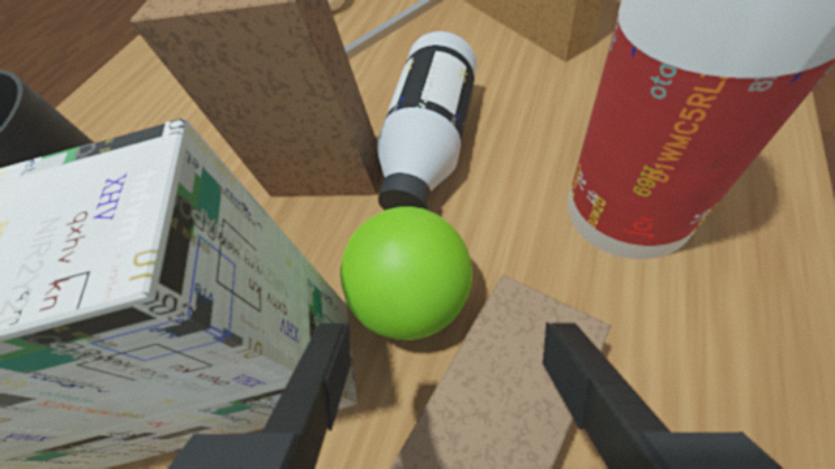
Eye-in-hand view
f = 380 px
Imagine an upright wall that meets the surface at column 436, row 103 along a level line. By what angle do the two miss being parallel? 63 degrees
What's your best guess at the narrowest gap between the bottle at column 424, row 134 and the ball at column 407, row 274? 0.5 in
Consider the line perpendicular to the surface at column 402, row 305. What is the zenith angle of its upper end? 52 degrees
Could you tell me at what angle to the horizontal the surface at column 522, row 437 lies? 0 degrees
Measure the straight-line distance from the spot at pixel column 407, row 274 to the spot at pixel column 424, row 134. 3.9 in
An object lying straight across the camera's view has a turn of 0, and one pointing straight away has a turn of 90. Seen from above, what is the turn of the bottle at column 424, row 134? 77 degrees
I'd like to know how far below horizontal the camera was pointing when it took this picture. 57 degrees
